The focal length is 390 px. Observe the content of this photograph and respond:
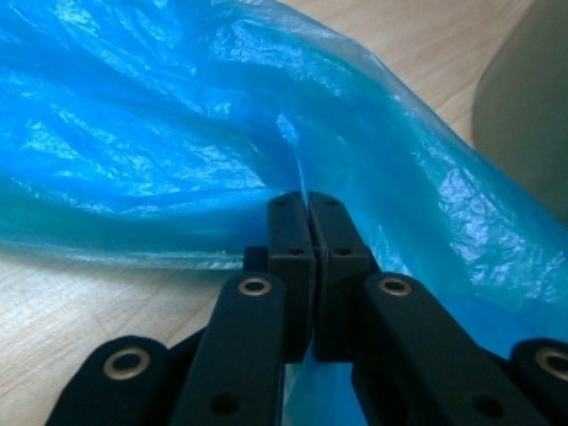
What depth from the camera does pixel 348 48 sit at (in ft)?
0.509

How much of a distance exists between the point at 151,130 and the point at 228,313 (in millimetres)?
79

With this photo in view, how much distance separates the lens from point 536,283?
0.392 feet

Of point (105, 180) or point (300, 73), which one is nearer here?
point (105, 180)

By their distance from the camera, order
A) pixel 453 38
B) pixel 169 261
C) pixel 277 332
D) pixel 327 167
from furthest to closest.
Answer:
pixel 453 38, pixel 327 167, pixel 169 261, pixel 277 332

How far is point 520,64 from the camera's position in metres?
0.140

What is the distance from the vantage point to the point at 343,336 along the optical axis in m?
0.082

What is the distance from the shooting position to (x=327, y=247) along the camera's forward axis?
8.2 centimetres

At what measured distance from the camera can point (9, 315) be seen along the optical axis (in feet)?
0.376

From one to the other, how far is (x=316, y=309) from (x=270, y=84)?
3.44 inches

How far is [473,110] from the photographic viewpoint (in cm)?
16.4

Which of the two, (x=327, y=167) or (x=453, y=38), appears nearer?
(x=327, y=167)

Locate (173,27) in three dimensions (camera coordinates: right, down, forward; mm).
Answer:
(-42, -69, 142)

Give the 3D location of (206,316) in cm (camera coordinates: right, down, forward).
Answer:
(-2.5, 3.3, 12.2)

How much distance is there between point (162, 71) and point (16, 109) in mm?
48

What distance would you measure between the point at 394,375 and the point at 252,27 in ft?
0.434

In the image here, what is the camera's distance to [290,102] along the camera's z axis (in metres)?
0.137
